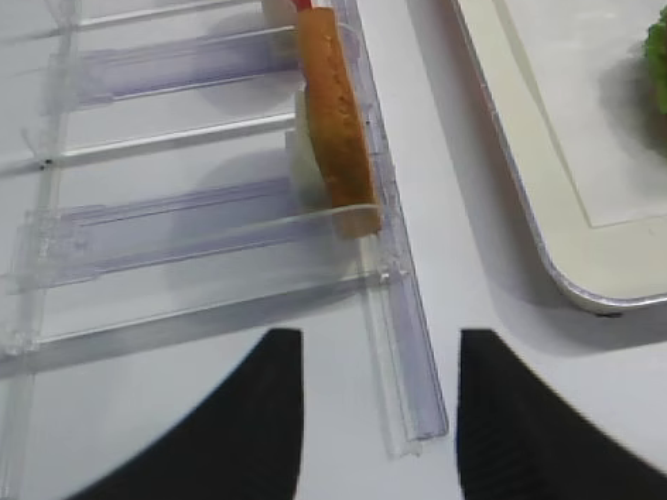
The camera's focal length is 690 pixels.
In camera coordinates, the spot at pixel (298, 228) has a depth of 0.365 m.
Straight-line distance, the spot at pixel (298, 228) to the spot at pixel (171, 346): 0.086 m.
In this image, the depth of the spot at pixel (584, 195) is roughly 0.343 m.
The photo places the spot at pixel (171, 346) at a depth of 0.342 m.
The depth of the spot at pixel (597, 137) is 0.364 m.
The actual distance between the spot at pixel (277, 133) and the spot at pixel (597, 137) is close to 0.180 m.
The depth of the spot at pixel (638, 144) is 0.359 m.
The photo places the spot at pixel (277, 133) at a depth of 0.407 m.
